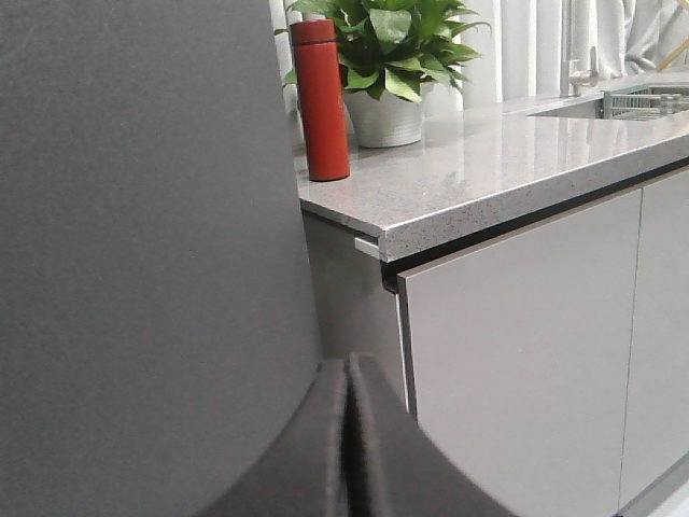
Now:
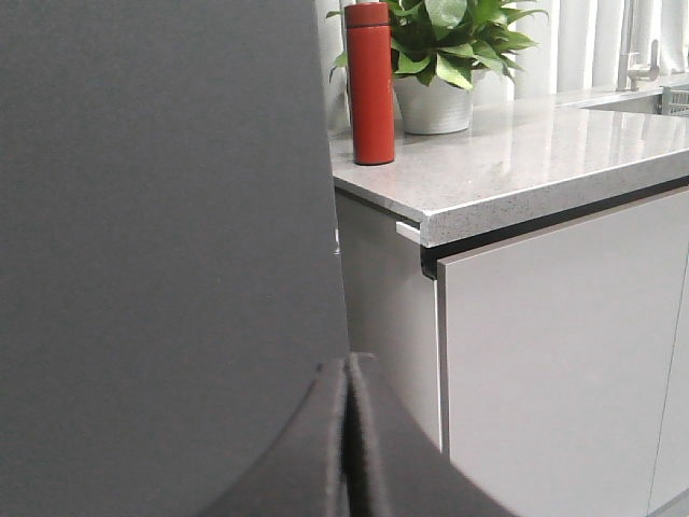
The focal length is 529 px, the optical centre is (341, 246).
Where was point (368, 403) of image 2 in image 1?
on the gripper
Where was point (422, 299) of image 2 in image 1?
[385, 314]
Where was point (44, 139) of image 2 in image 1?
out of view
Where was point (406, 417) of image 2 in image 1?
on the gripper
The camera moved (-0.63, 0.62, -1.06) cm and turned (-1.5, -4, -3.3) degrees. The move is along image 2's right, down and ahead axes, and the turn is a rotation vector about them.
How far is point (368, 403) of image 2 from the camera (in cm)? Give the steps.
Match in image 1: it moves with the camera, so can't triangulate
Estimated depth ≈ 9.1 cm
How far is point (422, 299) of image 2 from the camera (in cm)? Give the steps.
Match in image 1: (385, 314)
Lens distortion: small
With the camera's turn undone = (385, 314) rotated by (1.5, 4, 3.3) degrees = (419, 304)
Parallax in y = 304 - 299 = 5 px, too small to triangulate
Estimated depth ≈ 76.9 cm
